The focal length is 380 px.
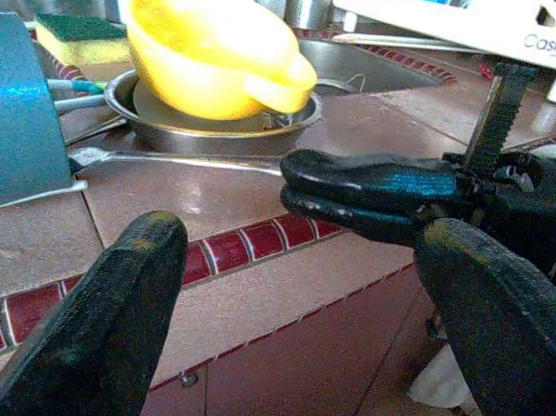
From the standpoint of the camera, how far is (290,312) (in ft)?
0.72

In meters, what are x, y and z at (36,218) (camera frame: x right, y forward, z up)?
(-0.111, 0.170, -0.005)

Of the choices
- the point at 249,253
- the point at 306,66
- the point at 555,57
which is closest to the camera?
the point at 249,253

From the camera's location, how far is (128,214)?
181 mm

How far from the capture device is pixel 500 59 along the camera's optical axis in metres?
0.57

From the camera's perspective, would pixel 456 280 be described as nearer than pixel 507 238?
Yes

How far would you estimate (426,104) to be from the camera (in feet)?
1.26

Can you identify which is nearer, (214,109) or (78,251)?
(78,251)

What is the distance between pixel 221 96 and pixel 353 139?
121 mm

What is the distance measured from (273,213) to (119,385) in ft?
0.45

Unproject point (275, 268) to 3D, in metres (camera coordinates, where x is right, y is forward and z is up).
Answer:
(-0.001, 0.188, -0.030)

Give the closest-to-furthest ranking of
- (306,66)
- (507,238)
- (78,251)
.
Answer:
(507,238), (78,251), (306,66)

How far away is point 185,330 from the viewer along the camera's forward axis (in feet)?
0.58

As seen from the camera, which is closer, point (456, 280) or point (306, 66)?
point (456, 280)

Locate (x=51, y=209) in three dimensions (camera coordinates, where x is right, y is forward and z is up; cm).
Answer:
(-10.8, 17.6, -0.1)

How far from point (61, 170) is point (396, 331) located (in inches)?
20.77

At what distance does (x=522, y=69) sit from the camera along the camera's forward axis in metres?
0.14

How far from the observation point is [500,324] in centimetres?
7.0

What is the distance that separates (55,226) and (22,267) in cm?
2.6

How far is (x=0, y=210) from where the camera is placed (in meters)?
0.17

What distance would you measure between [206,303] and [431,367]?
71.4cm

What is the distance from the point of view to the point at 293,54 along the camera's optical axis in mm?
246

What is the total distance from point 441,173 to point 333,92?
50.0cm
